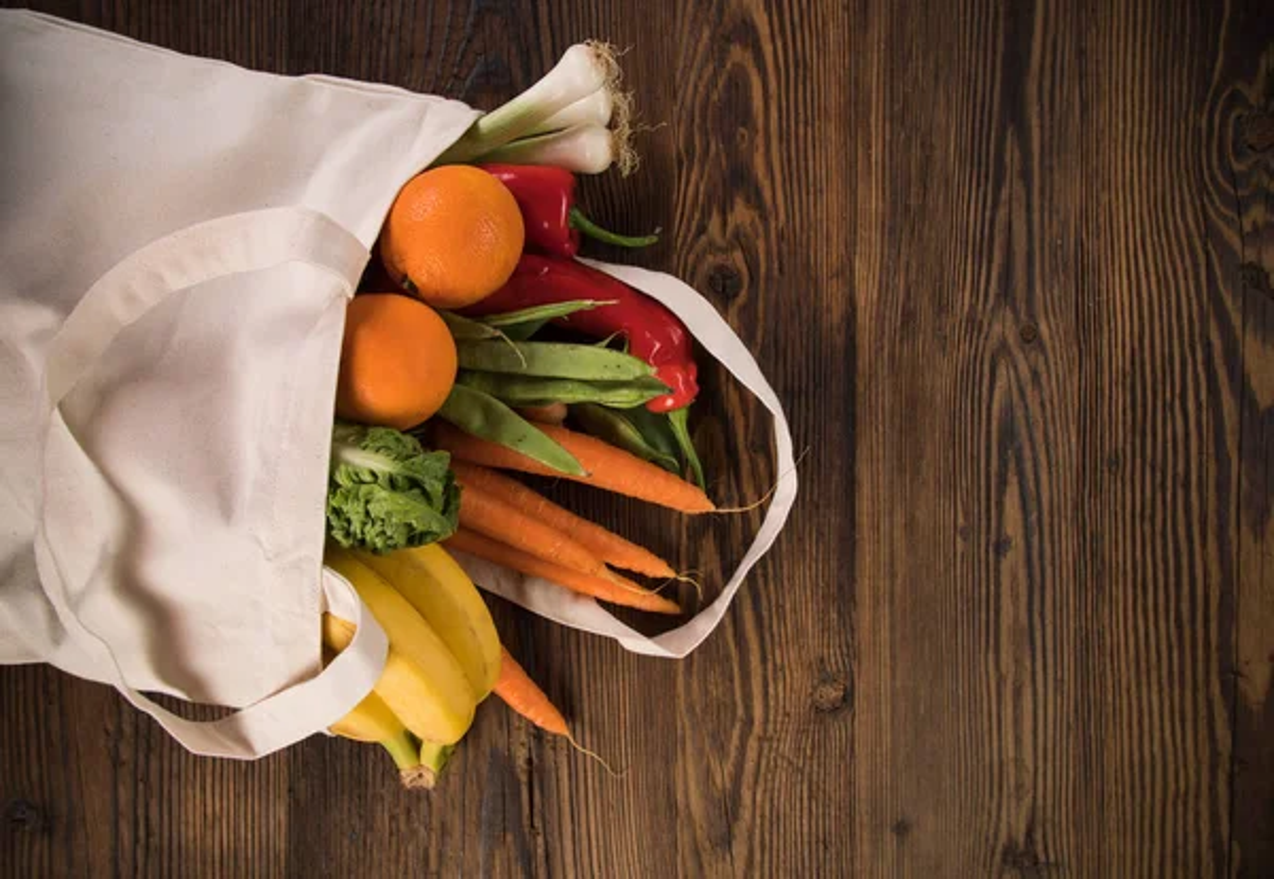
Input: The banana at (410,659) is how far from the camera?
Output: Approx. 0.692 m.
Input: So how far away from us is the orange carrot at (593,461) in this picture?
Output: Approx. 0.769 m.
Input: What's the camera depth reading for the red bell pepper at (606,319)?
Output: Approx. 0.771 m.
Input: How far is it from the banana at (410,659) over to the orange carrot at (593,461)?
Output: Approx. 0.158 m.
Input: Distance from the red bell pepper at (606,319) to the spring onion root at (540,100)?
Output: Approx. 0.129 m.
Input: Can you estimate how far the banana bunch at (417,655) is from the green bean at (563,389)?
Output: Approx. 0.168 m.
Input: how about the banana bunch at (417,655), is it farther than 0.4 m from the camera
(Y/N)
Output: Y.
